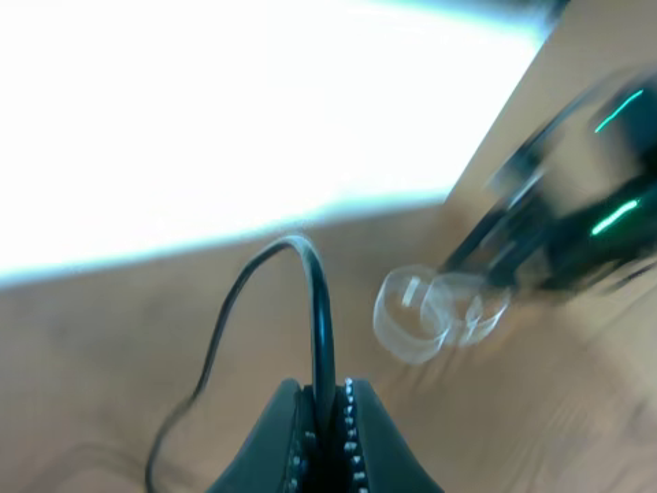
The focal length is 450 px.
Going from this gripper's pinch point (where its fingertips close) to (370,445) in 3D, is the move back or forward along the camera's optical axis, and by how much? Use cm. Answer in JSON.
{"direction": "back", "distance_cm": 3.0}

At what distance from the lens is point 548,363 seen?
692 mm

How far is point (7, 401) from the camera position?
430 mm

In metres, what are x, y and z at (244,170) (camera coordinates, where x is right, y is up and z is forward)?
(-0.122, 0.110, 0.647)

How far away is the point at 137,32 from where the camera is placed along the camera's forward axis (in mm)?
433

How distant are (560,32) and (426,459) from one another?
0.721 metres

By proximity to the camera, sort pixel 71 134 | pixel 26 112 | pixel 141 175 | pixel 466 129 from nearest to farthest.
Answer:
pixel 26 112
pixel 71 134
pixel 141 175
pixel 466 129

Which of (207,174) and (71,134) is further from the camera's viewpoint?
(207,174)

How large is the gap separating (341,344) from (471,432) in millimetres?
200

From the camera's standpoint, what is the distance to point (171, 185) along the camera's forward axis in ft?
1.964

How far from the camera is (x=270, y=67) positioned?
1.773ft

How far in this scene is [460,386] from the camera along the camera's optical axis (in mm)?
611

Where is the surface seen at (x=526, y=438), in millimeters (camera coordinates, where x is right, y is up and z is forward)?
(263, -256, 588)

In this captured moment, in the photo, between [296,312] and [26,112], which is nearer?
[26,112]

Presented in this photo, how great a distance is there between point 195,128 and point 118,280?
0.698 feet

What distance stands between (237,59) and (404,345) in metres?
0.429

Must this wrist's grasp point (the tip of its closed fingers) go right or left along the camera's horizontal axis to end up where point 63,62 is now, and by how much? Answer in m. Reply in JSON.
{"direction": "left", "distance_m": 0.250}

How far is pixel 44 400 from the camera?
441 millimetres

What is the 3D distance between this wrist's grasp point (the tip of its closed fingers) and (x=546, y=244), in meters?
0.274

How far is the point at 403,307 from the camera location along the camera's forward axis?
67.5 centimetres

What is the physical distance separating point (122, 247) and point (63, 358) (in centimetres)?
20.1

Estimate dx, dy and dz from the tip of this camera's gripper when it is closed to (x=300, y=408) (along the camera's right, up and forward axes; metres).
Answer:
(-0.004, 0.005, -0.015)

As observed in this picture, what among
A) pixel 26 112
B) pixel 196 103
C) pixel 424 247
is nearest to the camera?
pixel 26 112

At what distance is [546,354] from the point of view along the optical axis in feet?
2.311

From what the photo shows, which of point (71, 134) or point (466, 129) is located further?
point (466, 129)

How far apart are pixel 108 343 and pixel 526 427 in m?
0.544

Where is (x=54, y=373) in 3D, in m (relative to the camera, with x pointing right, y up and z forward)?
(-0.287, -0.132, 0.460)
